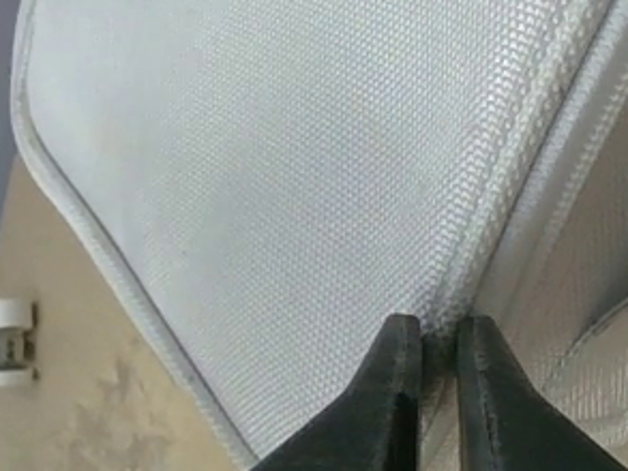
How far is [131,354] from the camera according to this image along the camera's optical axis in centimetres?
44.9

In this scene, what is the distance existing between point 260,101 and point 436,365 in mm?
72

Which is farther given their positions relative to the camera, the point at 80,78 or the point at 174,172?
the point at 80,78

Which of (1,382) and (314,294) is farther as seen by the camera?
(1,382)

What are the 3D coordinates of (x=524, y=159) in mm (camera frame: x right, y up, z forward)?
(31, 11, 133)

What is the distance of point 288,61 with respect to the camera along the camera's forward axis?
183 millimetres

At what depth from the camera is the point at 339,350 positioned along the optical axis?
16.6 centimetres

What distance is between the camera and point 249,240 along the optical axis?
0.19 metres

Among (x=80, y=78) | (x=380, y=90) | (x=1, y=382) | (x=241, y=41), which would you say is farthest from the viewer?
(x=1, y=382)

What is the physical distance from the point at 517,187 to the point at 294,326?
5.9 cm

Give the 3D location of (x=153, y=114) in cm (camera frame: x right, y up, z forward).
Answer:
(-3.6, 2.8, 22.5)

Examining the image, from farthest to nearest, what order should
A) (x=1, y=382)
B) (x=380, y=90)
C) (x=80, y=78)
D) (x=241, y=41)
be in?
(x=1, y=382) > (x=80, y=78) > (x=241, y=41) > (x=380, y=90)

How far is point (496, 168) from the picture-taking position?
0.448 ft

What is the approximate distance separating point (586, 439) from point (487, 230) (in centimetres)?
5.2

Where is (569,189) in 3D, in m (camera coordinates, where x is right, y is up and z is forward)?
(0.038, 0.007, 0.135)

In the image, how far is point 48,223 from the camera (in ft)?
1.74

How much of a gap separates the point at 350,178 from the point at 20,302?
40.8cm

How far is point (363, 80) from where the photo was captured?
0.541 ft

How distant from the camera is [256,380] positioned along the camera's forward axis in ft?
0.61

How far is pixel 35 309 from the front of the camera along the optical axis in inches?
21.40

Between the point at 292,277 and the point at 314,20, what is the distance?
0.159ft
